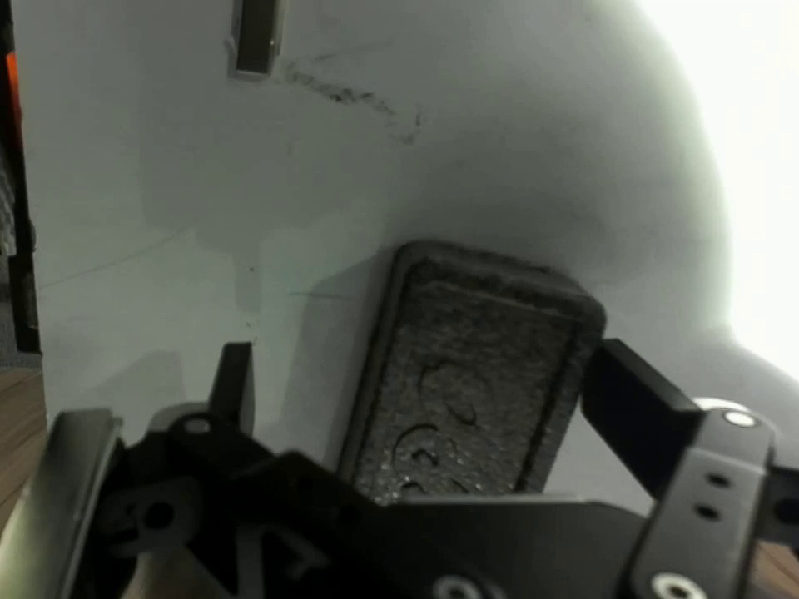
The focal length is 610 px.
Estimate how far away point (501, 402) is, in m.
0.169
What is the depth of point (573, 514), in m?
0.094
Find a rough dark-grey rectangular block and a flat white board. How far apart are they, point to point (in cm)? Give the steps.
Rough dark-grey rectangular block: at (470, 358), depth: about 16.8 cm
Flat white board: at (112, 207), depth: about 19.0 cm
Offset in the image plane: about 11.5 cm
Depth offset = 19.0 - 16.8 = 2.2 cm
Straight-line distance = sqrt(offset in the image plane^2 + depth offset^2) = sqrt(11.5^2 + 2.2^2) = 11.7 cm
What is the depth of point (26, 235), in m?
0.204
